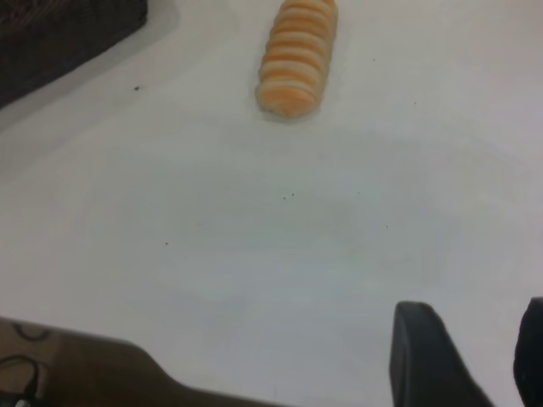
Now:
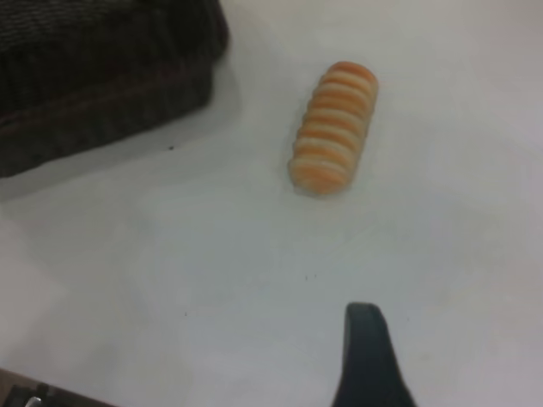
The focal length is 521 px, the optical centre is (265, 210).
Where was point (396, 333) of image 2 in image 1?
[376, 240]
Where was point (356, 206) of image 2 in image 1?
[326, 127]
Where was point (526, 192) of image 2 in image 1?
[489, 101]
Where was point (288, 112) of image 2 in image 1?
[251, 45]
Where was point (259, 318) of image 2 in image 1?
[240, 238]
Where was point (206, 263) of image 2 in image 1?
[183, 192]
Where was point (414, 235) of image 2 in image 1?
[385, 149]
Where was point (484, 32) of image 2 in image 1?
out of view
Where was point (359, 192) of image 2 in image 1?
[329, 115]
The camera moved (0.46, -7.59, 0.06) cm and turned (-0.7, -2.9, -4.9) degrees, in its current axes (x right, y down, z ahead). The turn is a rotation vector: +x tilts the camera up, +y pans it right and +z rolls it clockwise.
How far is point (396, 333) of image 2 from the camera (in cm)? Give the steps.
Match in image 1: (376, 240)
Lens distortion: small
Without the rotation = (376, 240) rotated by (0.7, 2.9, 4.9) degrees = (401, 245)
Shift in y = 245 - 333 = -88 px
Pixels from centre = 245 - 210 = 35 px
Depth = (focal length * move down - pixels from centre * move ahead) / shift = (521 * (-7.59) - 35 * 0.06) / (-88) = (-3954.39 - 2.1) / (-88) = -3956.49 / (-88) = 45.0 cm
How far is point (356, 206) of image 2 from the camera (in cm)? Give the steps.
Match in image 1: (326, 127)
Lens distortion: small
Without the rotation = (326, 127) rotated by (0.7, 2.9, 4.9) degrees = (360, 127)
Shift in y = 127 - 206 = -79 px
Pixels from centre = 127 - 210 = -83 px
Depth = (focal length * move down - pixels from centre * move ahead) / shift = (521 * (-7.59) - (-83) * 0.06) / (-79) = (-3954.39 - (-4.98)) / (-79) = -3949.41 / (-79) = 50.0 cm
